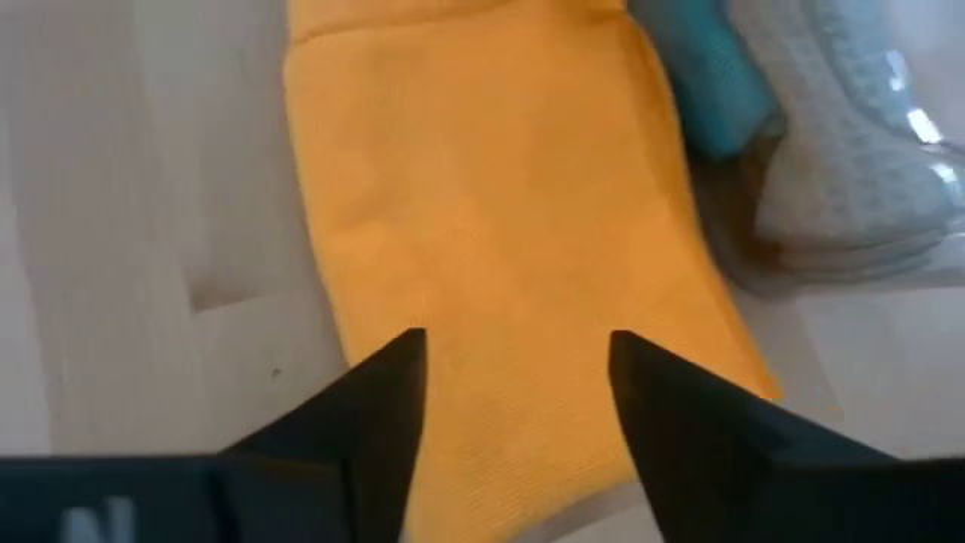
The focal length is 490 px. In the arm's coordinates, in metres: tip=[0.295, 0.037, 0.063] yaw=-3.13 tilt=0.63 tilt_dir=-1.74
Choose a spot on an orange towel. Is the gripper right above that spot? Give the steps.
Orange towel: pixel (487, 136)
Going straight down, the gripper lands at: (491, 372)
Gap right in the image ≈ -0.001 m
Gap up in the image ≈ 0.089 m
Image right, in the arm's axes = (cos(yaw), sin(yaw)) = (cos(-3.13), sin(-3.13)) = (-1.000, -0.012)
Image up, in the arm's axes = (-sin(yaw), cos(yaw)) = (0.012, -1.000)
Move = gap right × image right + gap up × image up = -0.001 × (-1.000, -0.012) + 0.089 × (0.012, -1.000) = (0.002, -0.089) m
New position = tip + move = (0.295, 0.037) + (0.002, -0.089) = (0.297, -0.052) m
Length of the move = √(0.002² + (-0.089)²) = 0.089 m
Lined up (within 0.02 m)? 0.089 ≥ 0.02, so no
